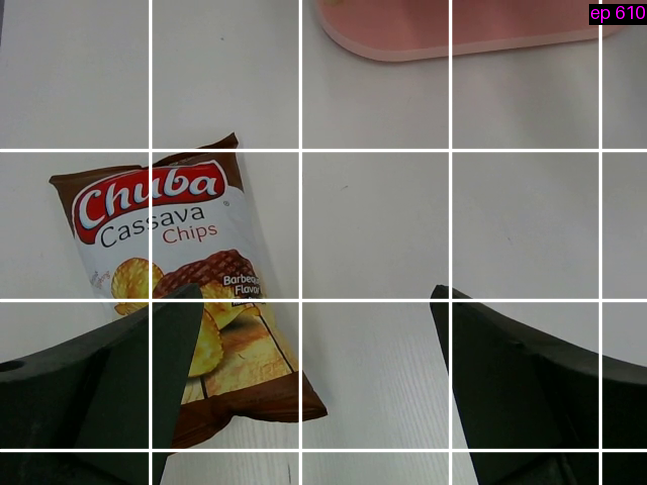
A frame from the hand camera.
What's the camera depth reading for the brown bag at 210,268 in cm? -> Around 31 cm.
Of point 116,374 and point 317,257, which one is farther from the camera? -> Point 317,257.
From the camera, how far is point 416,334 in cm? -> Around 36 cm.
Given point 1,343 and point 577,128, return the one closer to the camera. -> Point 1,343.
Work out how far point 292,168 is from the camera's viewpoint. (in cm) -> Around 42 cm.
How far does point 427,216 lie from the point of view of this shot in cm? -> Around 40 cm.
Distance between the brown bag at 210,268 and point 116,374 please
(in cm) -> Around 22 cm.
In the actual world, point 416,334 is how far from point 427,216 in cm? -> Around 12 cm.
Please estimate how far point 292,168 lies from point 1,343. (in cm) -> Around 32 cm.
